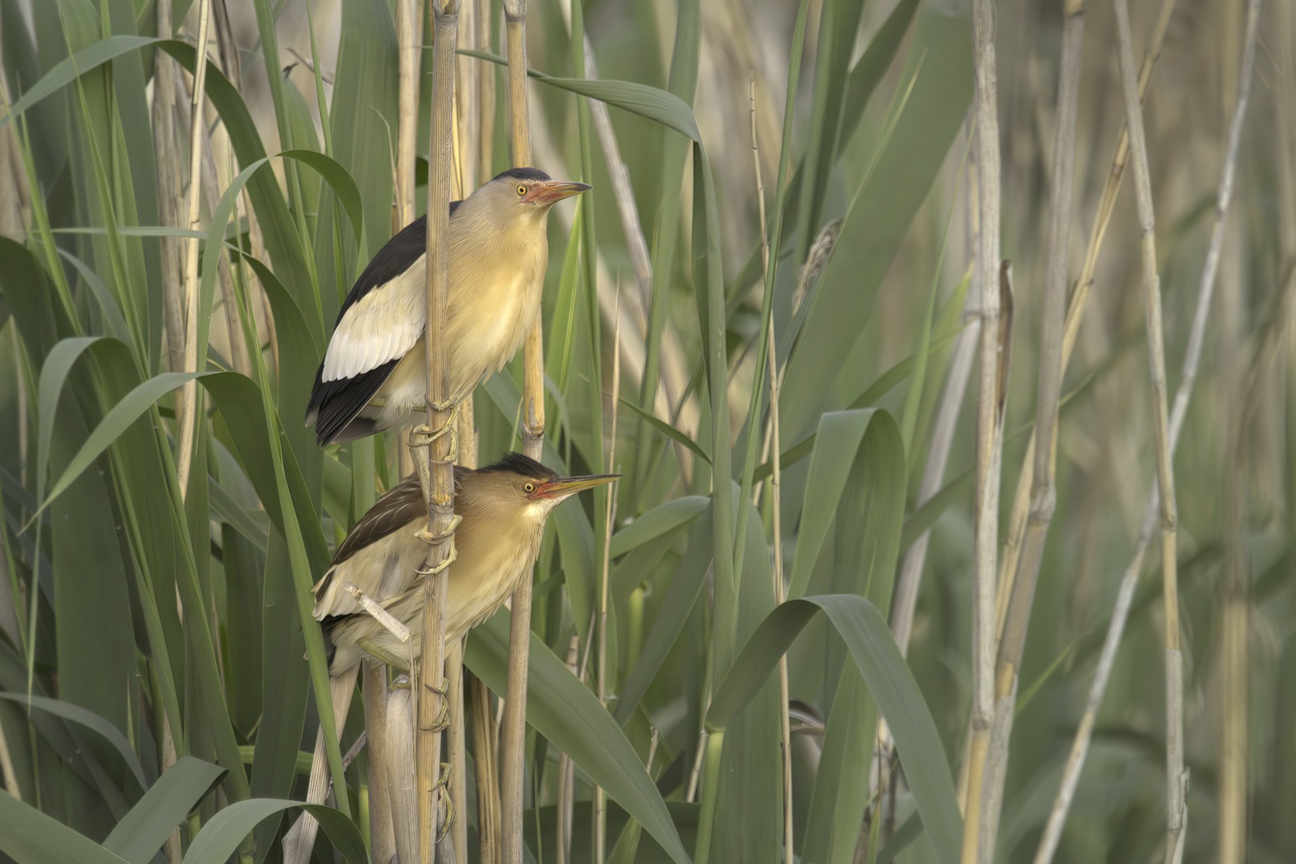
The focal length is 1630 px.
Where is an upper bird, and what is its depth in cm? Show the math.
Location: (474, 314)
Edges: (316, 438), (563, 181)
Span in the image = sqrt((563 - 316)^2 + (438 - 181)^2) = 356 px
Physical span: about 22.0 cm
Distance = focal length * physical span / span in the image = 1630 * 22.0 / 356 = 100.7 cm
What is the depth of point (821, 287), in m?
1.156
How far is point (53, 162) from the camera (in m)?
1.318
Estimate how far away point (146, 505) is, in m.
1.082
